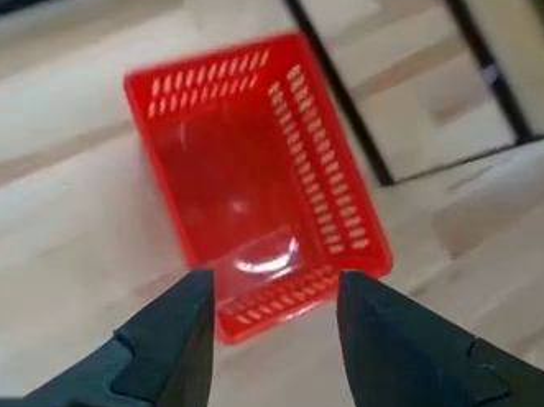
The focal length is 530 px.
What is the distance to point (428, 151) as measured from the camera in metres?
0.41

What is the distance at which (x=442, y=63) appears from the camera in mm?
427

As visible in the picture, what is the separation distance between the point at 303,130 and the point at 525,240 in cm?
21.0

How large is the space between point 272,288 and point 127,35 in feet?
0.62

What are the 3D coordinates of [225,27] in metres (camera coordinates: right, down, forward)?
(-0.032, -0.122, 0.366)

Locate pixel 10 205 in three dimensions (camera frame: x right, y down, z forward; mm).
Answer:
(-151, 1, 298)

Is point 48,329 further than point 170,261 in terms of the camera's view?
No

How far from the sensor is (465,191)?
41.3cm

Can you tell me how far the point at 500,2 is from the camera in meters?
0.24

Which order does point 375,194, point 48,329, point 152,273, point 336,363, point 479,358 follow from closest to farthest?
point 479,358 → point 48,329 → point 152,273 → point 336,363 → point 375,194

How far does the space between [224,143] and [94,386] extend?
0.971 ft

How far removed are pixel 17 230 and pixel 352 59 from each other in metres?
0.26

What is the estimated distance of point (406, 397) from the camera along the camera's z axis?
7.6cm

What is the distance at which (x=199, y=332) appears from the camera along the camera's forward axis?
0.264 feet

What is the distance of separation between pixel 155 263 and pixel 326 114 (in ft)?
0.45

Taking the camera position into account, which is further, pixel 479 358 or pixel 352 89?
pixel 352 89

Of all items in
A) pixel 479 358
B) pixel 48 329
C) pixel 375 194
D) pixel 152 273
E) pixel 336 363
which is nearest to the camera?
pixel 479 358

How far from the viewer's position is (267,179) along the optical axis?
0.35 metres

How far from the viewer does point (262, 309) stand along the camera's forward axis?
0.993 ft

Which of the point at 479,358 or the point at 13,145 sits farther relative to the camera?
the point at 13,145

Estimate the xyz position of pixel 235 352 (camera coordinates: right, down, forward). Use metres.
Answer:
(-0.023, 0.093, 0.331)

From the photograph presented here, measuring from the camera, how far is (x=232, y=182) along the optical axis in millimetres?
346

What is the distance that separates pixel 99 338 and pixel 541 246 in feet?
1.11
